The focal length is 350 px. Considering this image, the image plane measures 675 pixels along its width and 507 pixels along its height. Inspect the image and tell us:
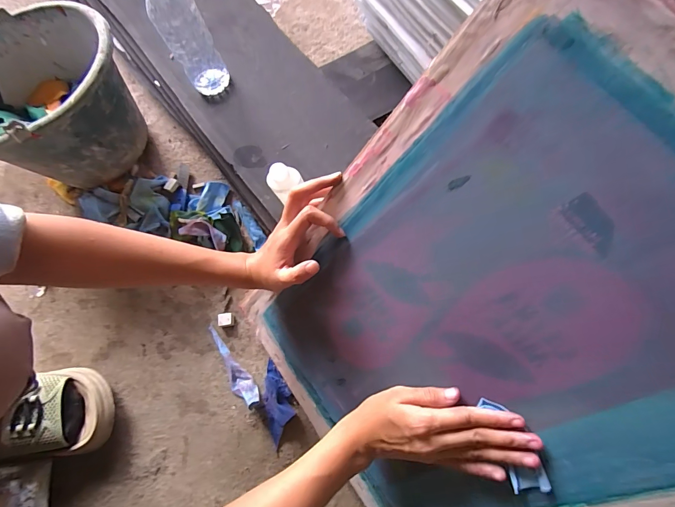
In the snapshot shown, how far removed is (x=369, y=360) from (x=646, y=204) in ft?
0.845

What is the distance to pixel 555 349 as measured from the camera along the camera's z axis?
264mm

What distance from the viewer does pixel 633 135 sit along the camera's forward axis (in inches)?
8.36

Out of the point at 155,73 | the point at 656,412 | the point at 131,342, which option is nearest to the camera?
the point at 656,412

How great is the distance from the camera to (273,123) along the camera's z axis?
1.625 ft

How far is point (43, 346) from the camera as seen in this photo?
493mm

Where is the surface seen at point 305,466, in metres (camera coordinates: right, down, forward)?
(-0.030, 0.196, 0.323)

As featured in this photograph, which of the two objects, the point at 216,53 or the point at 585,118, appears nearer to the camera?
the point at 585,118

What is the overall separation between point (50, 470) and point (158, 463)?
0.438 feet

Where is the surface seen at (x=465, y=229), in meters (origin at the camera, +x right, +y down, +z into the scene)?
(0.102, -0.019, 0.284)

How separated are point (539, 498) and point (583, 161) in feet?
0.889

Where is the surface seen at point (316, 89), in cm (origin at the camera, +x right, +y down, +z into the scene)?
(-3.1, -23.6, 50.1)

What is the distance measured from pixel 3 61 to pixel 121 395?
51.6cm

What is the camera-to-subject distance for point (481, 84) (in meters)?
0.252

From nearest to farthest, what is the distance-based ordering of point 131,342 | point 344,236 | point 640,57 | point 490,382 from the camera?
1. point 640,57
2. point 490,382
3. point 344,236
4. point 131,342

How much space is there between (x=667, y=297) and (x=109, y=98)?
0.606 metres

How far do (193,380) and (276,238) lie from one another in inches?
10.50

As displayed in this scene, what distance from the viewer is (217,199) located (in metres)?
0.543

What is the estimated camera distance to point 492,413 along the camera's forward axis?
0.967 ft

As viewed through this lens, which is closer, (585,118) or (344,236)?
(585,118)

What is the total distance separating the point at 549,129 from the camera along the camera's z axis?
0.234 m

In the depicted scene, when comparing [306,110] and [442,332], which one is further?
[306,110]

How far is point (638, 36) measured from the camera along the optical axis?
0.662ft
